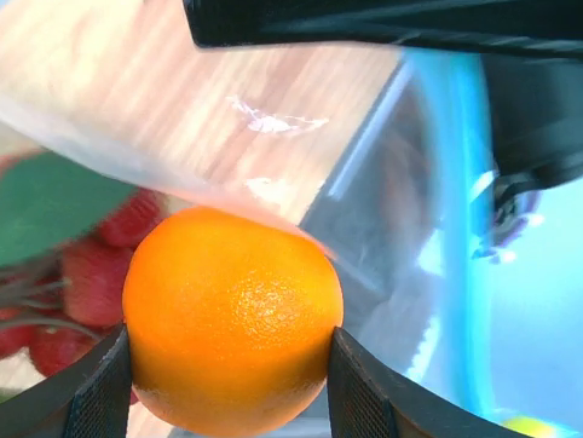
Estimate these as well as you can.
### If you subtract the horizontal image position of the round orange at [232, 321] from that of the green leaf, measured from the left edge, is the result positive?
no

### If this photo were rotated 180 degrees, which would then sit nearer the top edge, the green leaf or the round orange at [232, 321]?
the round orange

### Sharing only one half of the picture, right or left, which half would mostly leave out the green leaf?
right

